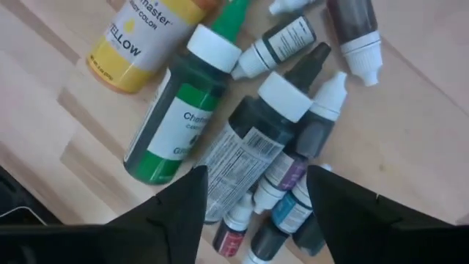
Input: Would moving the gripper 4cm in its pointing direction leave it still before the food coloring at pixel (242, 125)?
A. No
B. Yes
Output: A
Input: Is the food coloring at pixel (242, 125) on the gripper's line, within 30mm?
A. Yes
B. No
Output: A
